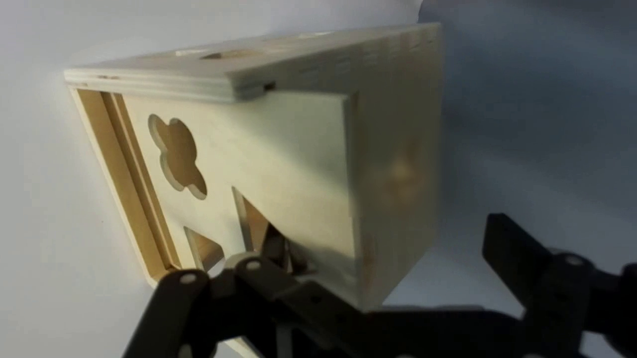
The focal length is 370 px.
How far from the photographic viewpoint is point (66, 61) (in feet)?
0.593

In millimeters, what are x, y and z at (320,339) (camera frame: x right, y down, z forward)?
(0, 35, 81)

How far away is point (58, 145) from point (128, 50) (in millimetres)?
62

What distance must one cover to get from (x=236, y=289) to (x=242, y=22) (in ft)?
0.668

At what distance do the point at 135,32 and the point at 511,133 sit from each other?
0.350m

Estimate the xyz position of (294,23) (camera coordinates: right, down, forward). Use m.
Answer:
(-0.020, -0.125, 0.289)

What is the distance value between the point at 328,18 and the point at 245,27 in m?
0.092

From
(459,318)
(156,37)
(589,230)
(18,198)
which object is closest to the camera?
(459,318)

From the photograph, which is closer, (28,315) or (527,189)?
(28,315)

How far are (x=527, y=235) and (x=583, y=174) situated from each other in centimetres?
26.6

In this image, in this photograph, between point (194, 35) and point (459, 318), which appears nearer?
point (459, 318)

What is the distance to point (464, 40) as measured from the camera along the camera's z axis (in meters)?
0.402

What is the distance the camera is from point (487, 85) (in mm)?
390

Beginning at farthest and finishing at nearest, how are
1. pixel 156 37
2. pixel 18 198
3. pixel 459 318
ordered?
pixel 156 37, pixel 18 198, pixel 459 318

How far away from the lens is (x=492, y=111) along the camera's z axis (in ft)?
1.277

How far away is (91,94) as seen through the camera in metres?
0.185

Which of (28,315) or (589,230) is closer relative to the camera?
(28,315)

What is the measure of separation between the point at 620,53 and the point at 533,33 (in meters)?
0.074

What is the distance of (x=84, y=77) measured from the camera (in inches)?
6.68

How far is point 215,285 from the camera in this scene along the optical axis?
112 millimetres

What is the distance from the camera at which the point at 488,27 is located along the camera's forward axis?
38.5 centimetres

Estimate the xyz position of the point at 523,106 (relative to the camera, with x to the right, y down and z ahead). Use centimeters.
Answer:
(20.5, -7.5, 36.7)

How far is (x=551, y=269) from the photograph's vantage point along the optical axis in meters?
0.111
